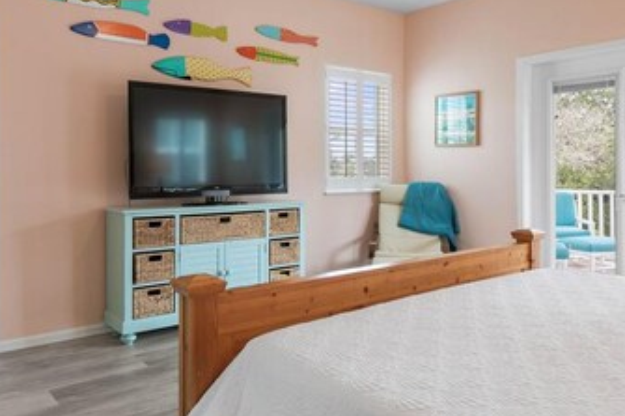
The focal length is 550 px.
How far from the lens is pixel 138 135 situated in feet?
11.6

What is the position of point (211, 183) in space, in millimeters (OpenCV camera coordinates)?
(-719, -180, 3873)

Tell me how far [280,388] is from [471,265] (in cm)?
141

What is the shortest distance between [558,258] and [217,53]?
304 cm

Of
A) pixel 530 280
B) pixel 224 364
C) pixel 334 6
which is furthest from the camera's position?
pixel 334 6

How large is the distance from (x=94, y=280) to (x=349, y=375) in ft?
9.13

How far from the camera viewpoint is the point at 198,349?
1.60 metres

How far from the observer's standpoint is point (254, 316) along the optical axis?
1.72m

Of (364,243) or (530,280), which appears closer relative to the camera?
(530,280)

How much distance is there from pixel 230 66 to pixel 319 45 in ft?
3.00

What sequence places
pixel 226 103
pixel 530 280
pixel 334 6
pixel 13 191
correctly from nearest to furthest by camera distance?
pixel 530 280 → pixel 13 191 → pixel 226 103 → pixel 334 6

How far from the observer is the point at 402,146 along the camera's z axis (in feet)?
17.3

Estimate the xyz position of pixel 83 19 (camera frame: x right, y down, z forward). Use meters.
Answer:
(-1.49, -1.23, 3.48)

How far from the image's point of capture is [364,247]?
5.12m

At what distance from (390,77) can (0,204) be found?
135 inches

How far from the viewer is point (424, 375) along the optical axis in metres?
1.30

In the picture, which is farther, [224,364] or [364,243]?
[364,243]

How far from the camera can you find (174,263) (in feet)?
11.5

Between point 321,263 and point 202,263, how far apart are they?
145 centimetres

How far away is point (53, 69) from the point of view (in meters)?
3.40

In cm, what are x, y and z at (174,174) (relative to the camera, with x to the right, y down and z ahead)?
(-94, -24, 370)

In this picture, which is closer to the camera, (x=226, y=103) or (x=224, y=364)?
(x=224, y=364)

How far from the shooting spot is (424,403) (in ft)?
3.78
